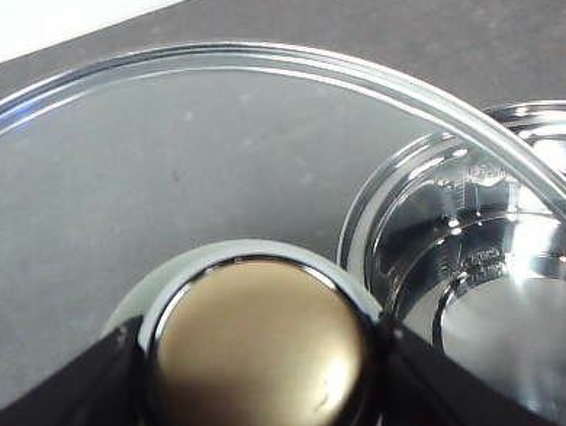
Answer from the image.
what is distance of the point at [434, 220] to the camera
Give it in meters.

Around 0.428 m.

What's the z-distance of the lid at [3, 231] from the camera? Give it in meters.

Around 0.639 m.

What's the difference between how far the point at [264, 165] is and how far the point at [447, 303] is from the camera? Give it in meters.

Around 0.162 m.

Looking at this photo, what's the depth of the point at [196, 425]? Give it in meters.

Around 0.105 m.

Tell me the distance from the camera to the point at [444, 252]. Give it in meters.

Around 0.447 m.

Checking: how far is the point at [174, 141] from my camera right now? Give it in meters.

Around 0.671 m.

